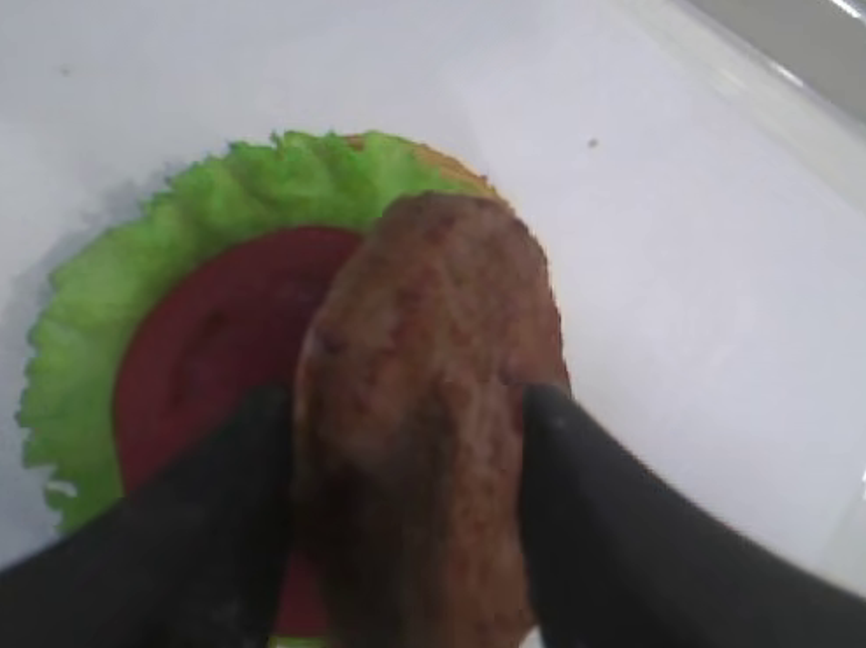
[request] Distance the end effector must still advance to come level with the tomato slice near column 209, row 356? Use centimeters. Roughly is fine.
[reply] 5 centimeters
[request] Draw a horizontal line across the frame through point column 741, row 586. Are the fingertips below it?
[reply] no
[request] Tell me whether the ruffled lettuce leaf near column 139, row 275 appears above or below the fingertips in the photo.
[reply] above
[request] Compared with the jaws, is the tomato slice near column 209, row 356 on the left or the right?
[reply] left
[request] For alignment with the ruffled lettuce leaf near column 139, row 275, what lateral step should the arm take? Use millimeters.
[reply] left by 56 millimeters
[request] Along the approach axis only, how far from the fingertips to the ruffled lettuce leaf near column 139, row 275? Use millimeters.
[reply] 59 millimeters
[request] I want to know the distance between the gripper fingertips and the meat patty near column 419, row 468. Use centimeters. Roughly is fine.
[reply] 1 centimeter
